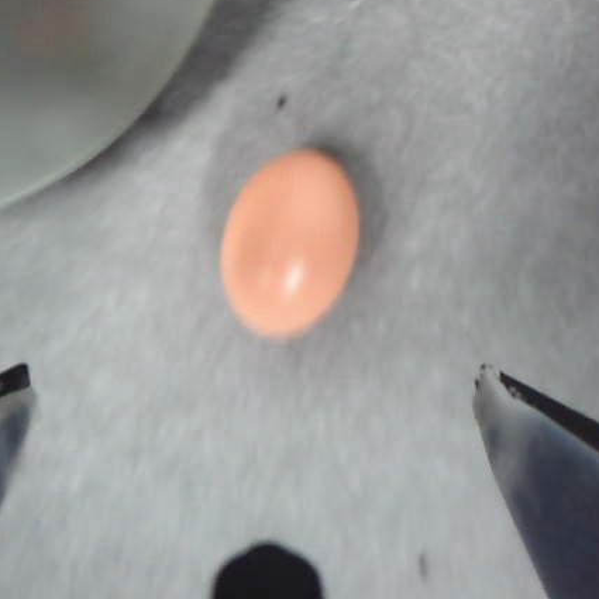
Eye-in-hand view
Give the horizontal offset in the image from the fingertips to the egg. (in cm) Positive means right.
1.1
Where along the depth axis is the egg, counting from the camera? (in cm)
19.6
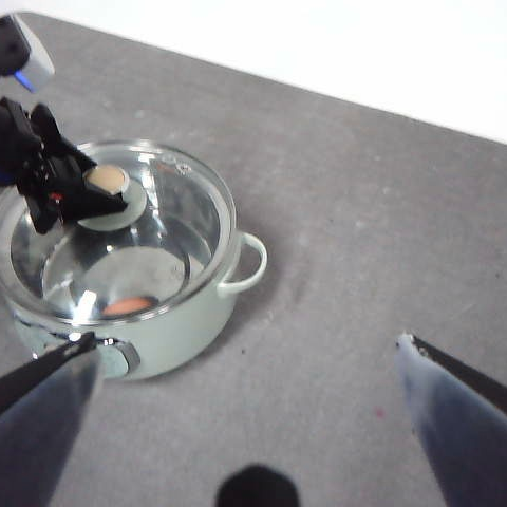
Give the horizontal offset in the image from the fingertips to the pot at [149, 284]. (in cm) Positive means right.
-11.6
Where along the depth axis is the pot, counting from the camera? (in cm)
55.4
